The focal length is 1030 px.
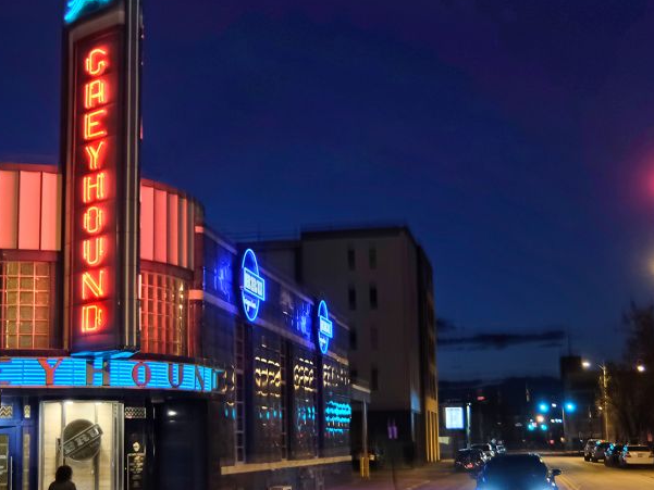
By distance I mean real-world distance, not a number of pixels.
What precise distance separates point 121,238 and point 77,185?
177 centimetres

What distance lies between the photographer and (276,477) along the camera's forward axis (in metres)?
34.8

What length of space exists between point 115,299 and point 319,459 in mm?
20675

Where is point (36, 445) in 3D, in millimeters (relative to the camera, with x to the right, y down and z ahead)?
(-6973, 4829, 24396)

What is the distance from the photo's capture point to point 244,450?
3198 centimetres

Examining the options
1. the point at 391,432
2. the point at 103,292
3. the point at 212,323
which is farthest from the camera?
the point at 391,432

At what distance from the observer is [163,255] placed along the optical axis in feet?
84.5

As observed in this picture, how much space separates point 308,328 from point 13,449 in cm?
1875

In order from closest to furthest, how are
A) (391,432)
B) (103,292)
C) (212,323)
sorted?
(103,292)
(212,323)
(391,432)

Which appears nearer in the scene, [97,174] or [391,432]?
[97,174]

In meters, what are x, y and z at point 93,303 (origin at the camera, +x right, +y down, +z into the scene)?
(-5.29, 1.33, 23.11)

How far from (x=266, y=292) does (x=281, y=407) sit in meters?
4.95

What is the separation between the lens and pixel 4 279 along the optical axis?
79.2 feet

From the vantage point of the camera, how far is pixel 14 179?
2428cm

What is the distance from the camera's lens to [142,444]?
1058 inches

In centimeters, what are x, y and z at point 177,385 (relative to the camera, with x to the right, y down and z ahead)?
(-360, 339, 2466)

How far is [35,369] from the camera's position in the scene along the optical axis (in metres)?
23.2

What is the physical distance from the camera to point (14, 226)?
79.3 feet

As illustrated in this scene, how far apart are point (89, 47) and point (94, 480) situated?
1049 centimetres

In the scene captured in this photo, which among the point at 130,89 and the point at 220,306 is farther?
the point at 220,306

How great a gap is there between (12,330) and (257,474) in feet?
36.3

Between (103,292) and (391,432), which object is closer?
(103,292)

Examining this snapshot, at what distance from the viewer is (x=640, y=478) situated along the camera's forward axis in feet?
145
